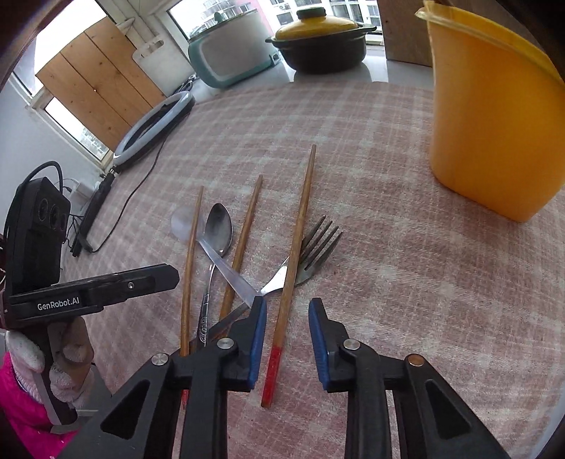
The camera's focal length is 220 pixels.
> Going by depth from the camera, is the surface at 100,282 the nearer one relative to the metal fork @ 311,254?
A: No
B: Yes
B
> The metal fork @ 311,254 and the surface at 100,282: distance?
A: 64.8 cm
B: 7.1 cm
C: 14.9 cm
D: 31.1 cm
C
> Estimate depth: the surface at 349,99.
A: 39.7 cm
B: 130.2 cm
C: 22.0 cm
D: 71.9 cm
C
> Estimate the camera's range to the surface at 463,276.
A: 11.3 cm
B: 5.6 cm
A
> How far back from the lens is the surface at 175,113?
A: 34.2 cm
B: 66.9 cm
A
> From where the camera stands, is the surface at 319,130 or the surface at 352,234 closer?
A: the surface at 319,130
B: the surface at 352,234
B
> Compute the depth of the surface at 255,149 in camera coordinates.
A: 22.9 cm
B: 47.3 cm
A
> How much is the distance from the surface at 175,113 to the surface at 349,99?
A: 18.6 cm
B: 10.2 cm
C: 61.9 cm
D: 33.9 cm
D
